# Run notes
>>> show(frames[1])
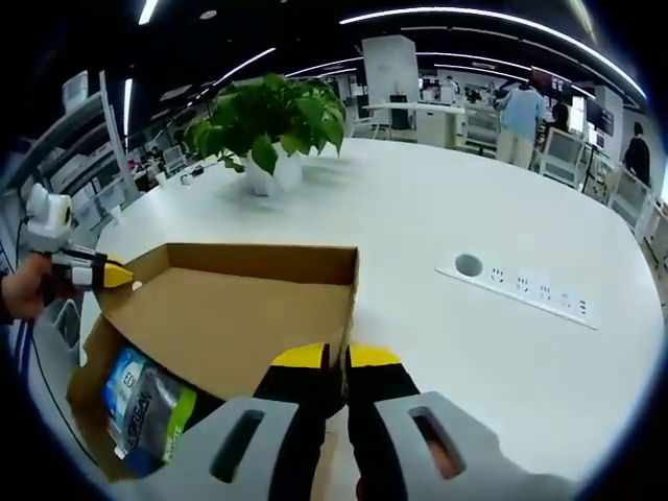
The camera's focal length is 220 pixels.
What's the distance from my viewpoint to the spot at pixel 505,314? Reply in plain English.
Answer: About 18.8 cm.
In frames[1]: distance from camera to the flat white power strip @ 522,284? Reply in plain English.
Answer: 21.1 cm.
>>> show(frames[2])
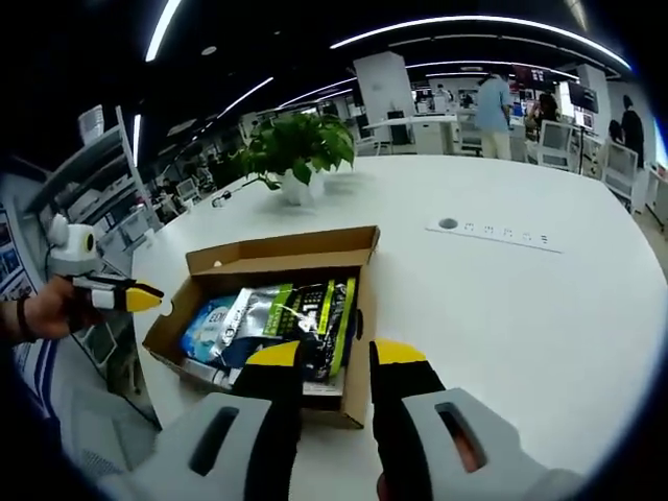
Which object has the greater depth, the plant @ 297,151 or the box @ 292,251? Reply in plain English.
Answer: I'd go with the plant.
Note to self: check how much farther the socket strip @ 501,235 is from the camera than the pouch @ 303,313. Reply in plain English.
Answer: I'd say 11.0 cm.
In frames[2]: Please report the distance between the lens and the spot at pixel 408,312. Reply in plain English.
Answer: I'd say 26.4 cm.
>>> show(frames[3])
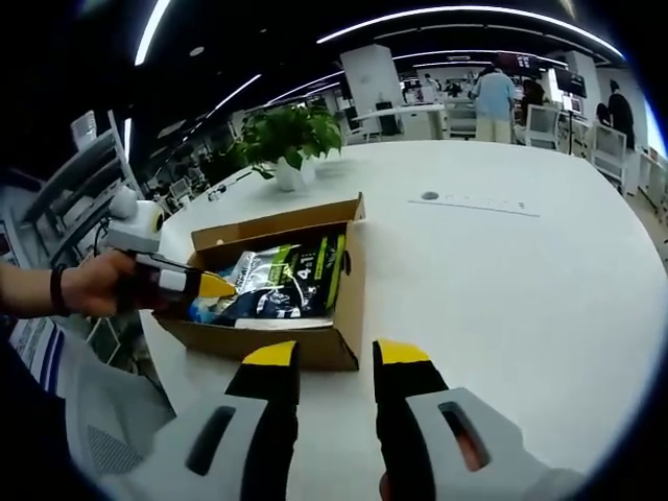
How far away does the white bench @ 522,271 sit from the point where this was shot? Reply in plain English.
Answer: Looks like 22.1 cm.
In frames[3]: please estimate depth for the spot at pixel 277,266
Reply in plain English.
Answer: Looks like 26.9 cm.
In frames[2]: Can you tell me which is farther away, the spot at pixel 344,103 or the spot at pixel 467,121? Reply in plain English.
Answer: My answer is the spot at pixel 344,103.
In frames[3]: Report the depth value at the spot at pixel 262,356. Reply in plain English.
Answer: The spot at pixel 262,356 sits about 8.4 cm away.
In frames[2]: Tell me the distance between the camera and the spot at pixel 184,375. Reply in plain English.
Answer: Depth: 19.3 cm.
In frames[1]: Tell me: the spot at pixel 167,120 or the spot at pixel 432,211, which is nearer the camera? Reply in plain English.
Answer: It looks like the spot at pixel 432,211 is nearer.
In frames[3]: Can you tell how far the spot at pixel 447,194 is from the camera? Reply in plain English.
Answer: Somewhere near 42.9 cm.
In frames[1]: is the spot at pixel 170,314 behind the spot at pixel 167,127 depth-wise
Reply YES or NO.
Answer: NO
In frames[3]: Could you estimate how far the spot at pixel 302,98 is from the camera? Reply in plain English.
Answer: I'd estimate 494.0 cm.
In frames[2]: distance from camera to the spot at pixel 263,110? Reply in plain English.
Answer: Roughly 500.1 cm.
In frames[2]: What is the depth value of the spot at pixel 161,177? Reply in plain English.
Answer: Approximately 417.1 cm.
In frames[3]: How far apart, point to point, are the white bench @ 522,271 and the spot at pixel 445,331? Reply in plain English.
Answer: Around 15.1 cm, point to point.
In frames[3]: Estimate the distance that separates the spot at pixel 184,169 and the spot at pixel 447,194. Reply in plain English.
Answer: Estimated: 627.1 cm.
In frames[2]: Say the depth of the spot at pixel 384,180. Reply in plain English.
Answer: I'd say 69.0 cm.
